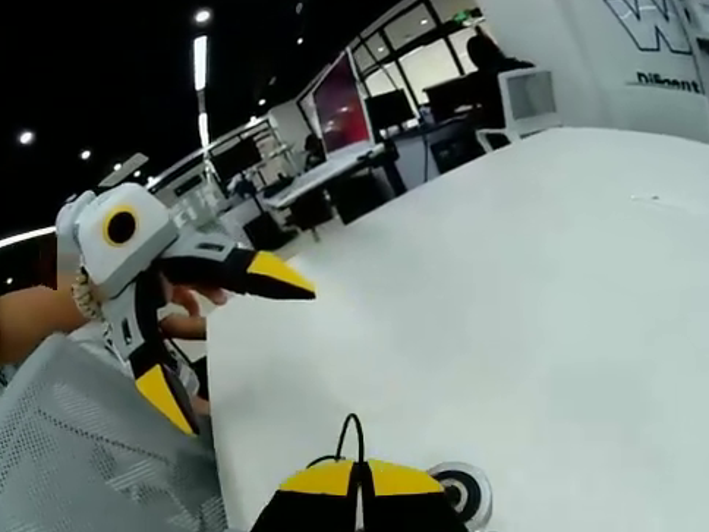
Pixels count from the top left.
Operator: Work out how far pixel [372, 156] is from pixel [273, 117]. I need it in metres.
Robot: 4.562 metres or so.
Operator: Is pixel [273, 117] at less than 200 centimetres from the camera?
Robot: No
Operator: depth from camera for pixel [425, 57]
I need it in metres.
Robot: Pixel [425, 57] sits about 2.871 metres away.
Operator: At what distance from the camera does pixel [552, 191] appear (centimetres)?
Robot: Pixel [552, 191] sits about 39.5 centimetres away.
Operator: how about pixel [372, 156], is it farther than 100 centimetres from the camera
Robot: No
